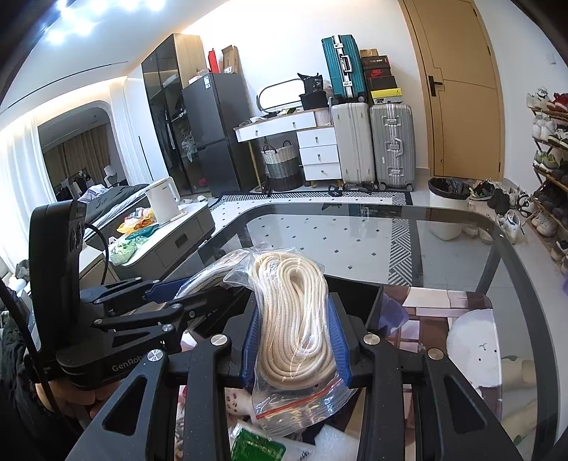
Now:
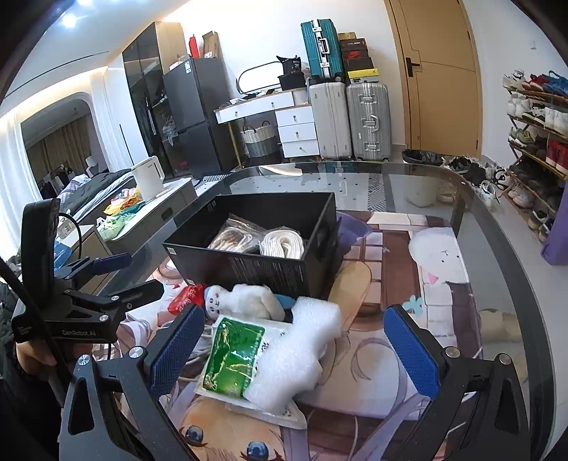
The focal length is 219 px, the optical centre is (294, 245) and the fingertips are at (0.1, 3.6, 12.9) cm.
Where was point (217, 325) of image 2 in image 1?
[236, 435]
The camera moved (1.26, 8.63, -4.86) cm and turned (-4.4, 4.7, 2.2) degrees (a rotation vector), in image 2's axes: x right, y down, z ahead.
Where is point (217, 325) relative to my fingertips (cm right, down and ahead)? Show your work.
Same point in image 1: (236, 435)
Lens distortion: too large to triangulate
Depth: about 17.0 cm
Right of the camera: about -6.6 cm
Down from the camera: about 6.8 cm
Offset = (right, down, depth) - fingertips = (-6.6, 6.8, 17.0) - (0.1, 3.6, 12.9) = (-6.7, 3.2, 4.1) cm
Between the fingers? no
